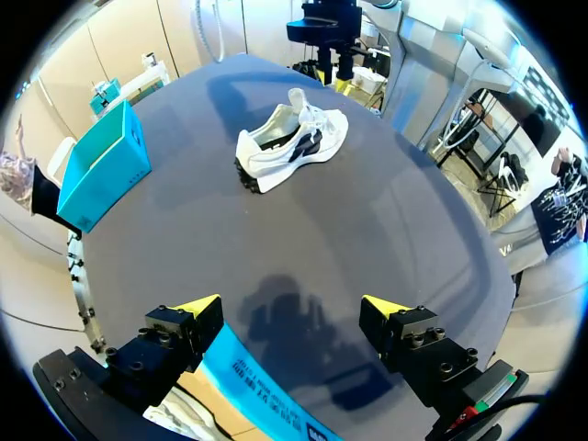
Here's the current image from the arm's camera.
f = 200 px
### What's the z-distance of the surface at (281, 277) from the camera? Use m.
0.315 m

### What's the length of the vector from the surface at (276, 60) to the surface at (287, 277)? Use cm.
260.8 cm

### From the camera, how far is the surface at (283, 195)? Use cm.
37.7 cm

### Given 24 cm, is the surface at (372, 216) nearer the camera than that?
no

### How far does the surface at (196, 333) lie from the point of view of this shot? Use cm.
6.8 cm

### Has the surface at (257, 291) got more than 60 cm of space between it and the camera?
no

